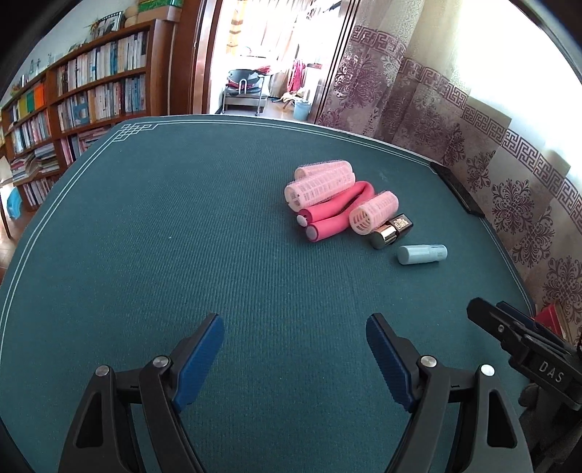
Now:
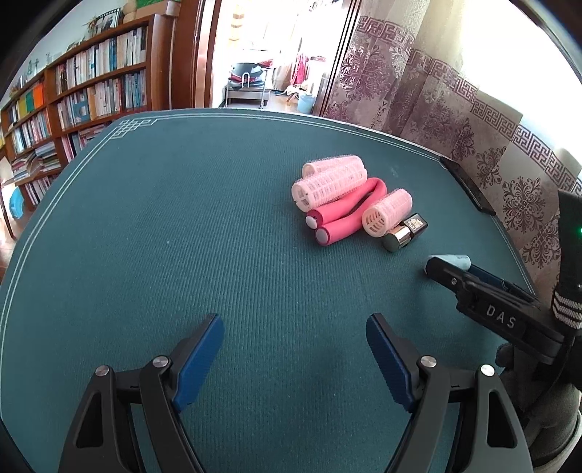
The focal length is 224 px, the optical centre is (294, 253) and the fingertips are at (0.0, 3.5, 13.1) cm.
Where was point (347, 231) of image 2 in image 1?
[335, 229]
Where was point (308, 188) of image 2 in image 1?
[299, 190]
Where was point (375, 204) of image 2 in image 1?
[361, 204]
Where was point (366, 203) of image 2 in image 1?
[354, 204]
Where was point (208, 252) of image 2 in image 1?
[207, 248]
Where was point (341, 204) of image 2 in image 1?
[330, 205]
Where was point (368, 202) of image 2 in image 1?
[356, 203]
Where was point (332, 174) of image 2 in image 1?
[322, 178]
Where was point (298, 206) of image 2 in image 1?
[290, 206]
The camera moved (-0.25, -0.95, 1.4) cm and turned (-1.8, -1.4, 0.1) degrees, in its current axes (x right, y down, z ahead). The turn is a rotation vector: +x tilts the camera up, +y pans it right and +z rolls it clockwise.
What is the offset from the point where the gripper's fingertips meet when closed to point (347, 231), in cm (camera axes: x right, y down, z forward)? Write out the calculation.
Match in image 1: (335, 229)
Lens distortion: small
Without the rotation = (335, 229) rotated by (1.8, 1.4, -0.1) degrees = (341, 222)
Shift in y = 222 - 231 = -9 px, too small to triangulate
Depth ≈ 17.7 cm
Right of the camera = (x - centre x) × depth / focal length = (347 - 294) × 17.7 / 224 = 4.2 cm
Down from the camera = (y - centre y) × depth / focal length = (231 - 253) × 17.7 / 224 = -1.7 cm
From the fingertips = (right, down, depth) - fingertips = (4.2, -1.7, 17.7) - (0.0, 3.5, 13.1) = (4.2, -5.2, 4.6) cm
Between the fingers? no
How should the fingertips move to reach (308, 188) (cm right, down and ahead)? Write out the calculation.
Match in image 1: (299, 190)
Lens distortion: small
Without the rotation = (299, 190) rotated by (1.8, 1.4, -0.1) degrees = (304, 182)
Shift in y = 182 - 188 = -6 px, too small to triangulate
Depth ≈ 17.6 cm
Right of the camera ≈ 1.2 cm
Down from the camera ≈ -5.3 cm
From the fingertips = (right, down, depth) - fingertips = (1.2, -5.3, 17.6) - (0.0, 3.5, 13.1) = (1.2, -8.8, 4.5) cm
Between the fingers? no
